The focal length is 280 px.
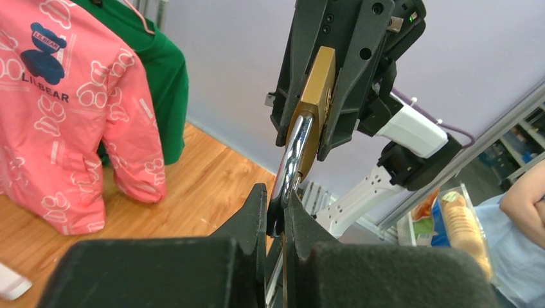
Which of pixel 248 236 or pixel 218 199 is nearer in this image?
pixel 248 236

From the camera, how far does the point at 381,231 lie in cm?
95.3

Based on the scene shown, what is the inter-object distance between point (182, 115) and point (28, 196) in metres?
0.282

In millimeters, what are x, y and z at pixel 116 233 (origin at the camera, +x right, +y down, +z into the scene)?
(-331, 158, 564)

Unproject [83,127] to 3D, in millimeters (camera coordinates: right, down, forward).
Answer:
(-279, -43, 395)

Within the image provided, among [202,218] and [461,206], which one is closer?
[202,218]

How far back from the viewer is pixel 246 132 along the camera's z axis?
0.942m

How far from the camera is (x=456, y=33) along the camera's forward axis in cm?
62.8

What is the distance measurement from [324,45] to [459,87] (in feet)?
2.142

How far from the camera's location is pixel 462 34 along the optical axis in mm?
625

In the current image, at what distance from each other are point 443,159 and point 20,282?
71.1 centimetres

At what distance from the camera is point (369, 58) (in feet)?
0.585

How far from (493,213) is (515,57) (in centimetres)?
66.2

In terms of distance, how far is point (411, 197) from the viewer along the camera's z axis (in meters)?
0.885

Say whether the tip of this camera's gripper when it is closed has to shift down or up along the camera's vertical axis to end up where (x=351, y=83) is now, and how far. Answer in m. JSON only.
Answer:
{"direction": "up", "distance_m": 0.064}

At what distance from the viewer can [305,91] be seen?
0.485 ft

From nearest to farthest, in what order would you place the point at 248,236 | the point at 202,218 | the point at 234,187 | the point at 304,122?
the point at 248,236 → the point at 304,122 → the point at 202,218 → the point at 234,187

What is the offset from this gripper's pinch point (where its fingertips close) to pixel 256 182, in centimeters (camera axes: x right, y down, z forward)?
(-6.5, 6.0, 70.8)

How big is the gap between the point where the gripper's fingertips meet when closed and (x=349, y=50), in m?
0.103

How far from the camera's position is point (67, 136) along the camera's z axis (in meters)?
0.406

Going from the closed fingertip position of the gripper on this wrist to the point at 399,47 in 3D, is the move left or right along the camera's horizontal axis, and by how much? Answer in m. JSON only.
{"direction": "right", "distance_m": 0.121}

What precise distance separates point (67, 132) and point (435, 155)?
58.6cm

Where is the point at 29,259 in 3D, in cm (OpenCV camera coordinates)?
(-42.6, 17.6, 47.2)

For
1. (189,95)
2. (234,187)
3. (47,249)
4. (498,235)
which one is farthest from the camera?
(498,235)

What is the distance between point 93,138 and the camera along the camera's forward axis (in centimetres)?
41.4

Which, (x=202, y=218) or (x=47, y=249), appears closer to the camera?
(x=47, y=249)

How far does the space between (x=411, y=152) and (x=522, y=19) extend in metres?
0.405
